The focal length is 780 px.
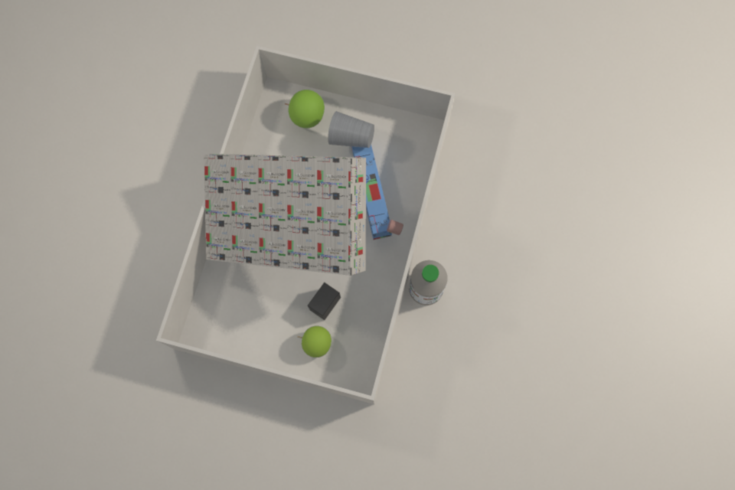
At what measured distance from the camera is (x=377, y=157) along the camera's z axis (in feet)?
5.197

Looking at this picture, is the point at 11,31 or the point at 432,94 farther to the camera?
the point at 11,31

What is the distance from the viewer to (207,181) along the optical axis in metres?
1.426

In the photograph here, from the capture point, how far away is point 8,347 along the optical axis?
150.0 centimetres

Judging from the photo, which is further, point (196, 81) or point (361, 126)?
point (196, 81)

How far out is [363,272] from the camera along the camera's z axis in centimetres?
152.3

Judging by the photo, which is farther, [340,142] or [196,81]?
[196,81]

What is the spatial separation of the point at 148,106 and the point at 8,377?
1.985 feet

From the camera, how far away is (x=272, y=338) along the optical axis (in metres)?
1.493

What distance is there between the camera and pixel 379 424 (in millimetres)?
1451

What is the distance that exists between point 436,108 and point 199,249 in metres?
0.546

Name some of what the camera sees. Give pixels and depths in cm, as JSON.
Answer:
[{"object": "cylinder", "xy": [395, 227], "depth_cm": 147.4}, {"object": "block", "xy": [324, 301], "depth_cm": 145.5}]

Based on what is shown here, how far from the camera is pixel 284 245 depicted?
135.7 centimetres

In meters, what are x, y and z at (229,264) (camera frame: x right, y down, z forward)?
(-0.273, 0.038, 1.531)

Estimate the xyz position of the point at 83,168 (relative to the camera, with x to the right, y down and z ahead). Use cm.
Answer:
(-58.3, -15.8, 159.2)

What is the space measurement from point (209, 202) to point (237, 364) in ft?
0.992

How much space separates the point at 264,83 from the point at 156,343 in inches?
22.70

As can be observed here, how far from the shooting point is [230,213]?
1.408 m
